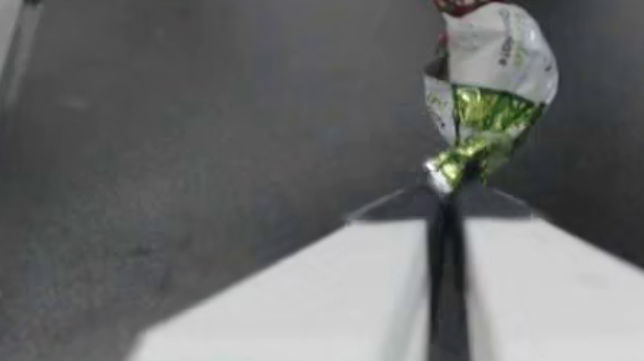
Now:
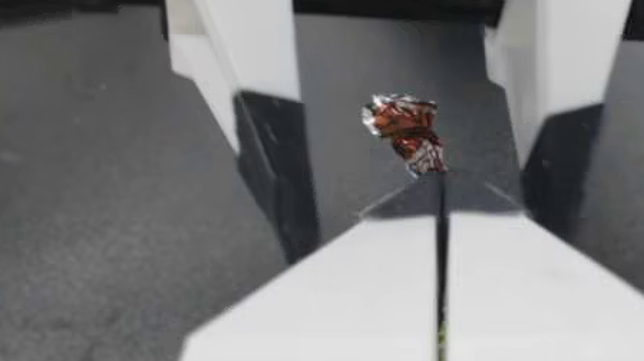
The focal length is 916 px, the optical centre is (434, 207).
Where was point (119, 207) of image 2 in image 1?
[184, 141]
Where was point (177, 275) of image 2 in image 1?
[243, 200]
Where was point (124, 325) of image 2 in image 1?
[197, 248]
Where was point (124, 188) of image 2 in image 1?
[187, 124]
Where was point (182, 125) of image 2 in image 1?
[238, 62]
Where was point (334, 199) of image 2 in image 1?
[387, 120]
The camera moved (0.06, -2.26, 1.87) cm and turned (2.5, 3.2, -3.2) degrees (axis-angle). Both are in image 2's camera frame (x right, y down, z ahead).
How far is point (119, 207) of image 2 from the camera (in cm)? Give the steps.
Same point in image 1: (184, 141)
Lens distortion: small
With the camera's turn undone = (184, 141) rotated by (-2.5, -3.2, 3.2) degrees = (132, 165)
Shift in y = 165 − 207 = -42 px
Pixels from centre = 165 − 207 = -42 px
Depth = (focal length × move down − pixels from centre × move ahead) ÷ shift = (916 × (-2.26) − (-42) × 1.87) ÷ (-42) = (-2070.16 − (-78.54)) ÷ (-42) = -1991.62 ÷ (-42) = 47.4 cm
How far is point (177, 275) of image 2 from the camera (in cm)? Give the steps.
Same point in image 1: (243, 200)
Lens distortion: small
With the camera's turn undone = (243, 200) rotated by (-2.5, -3.2, 3.2) degrees = (188, 228)
Shift in y = 228 − 275 = -47 px
Pixels from centre = 228 − 207 = 21 px
Depth = (focal length × move down − pixels from centre × move ahead) ÷ shift = (916 × (-2.26) − 21 × 1.87) ÷ (-47) = (-2070.16 − 39.27) ÷ (-47) = -2109.43 ÷ (-47) = 44.9 cm
